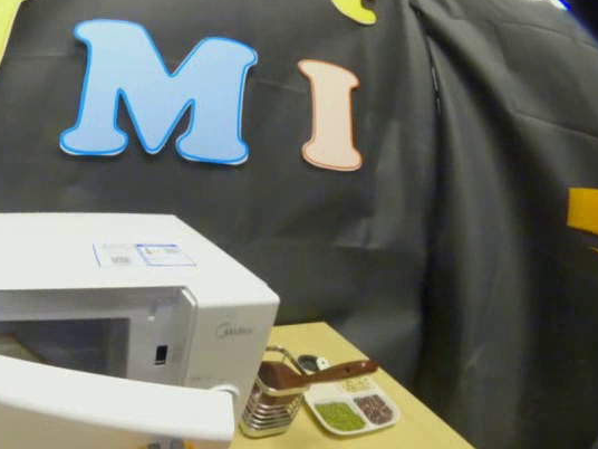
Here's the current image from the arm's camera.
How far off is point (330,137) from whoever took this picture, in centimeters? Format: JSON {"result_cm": 83.4}
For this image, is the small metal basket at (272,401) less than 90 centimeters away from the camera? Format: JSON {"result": true}
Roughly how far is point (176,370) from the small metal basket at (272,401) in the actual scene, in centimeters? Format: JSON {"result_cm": 19.6}
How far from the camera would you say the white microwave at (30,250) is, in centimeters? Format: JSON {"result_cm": 25.8}
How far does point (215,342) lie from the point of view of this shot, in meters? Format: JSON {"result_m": 0.270}
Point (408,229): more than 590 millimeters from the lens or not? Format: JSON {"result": true}
